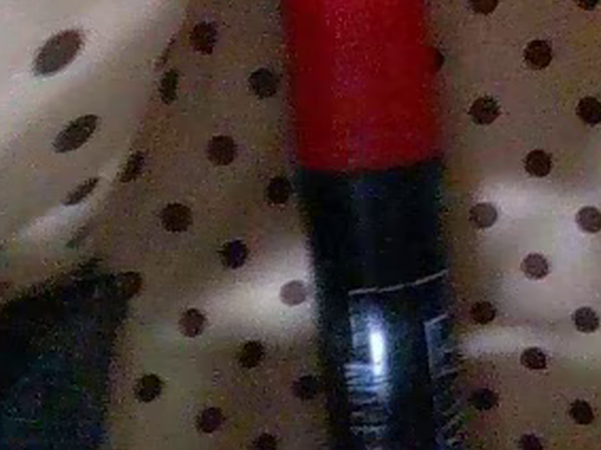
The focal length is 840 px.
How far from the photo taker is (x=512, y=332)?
116mm

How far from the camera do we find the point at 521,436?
0.114 metres

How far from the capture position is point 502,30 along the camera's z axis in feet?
0.348

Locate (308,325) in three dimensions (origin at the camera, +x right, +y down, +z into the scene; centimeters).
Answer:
(0.1, 1.4, 11.6)

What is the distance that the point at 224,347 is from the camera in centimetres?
11.7

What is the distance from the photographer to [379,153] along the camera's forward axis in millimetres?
99

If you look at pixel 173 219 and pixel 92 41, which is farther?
pixel 173 219

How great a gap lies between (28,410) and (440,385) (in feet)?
0.173

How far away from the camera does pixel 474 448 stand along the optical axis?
11.6 cm

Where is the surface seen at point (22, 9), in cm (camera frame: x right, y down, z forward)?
(-2.2, -1.7, 6.6)

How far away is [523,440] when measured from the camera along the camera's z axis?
0.115 meters

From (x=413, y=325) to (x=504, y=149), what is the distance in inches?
1.04

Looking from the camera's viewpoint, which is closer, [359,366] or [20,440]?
[20,440]

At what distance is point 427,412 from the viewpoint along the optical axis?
10.5 centimetres

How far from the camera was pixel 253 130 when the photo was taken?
114mm

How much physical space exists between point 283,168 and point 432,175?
23mm

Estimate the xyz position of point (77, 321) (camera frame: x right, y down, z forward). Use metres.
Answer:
(-0.022, 0.009, 0.083)

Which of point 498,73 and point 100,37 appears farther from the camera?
point 498,73

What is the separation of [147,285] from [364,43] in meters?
0.044

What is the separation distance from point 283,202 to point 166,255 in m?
0.018
